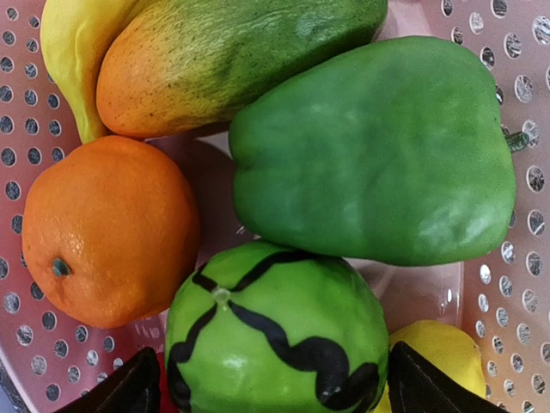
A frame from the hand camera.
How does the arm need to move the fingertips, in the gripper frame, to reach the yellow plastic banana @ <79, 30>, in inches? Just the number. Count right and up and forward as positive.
(-2.8, 4.5, 1.3)
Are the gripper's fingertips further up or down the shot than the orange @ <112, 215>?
down
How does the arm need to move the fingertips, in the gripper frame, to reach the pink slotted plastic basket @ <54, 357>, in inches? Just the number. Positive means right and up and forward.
(-3.9, -0.6, -0.1)
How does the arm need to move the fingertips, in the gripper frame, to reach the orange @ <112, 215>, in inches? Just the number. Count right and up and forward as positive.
(-1.9, 2.1, 0.4)
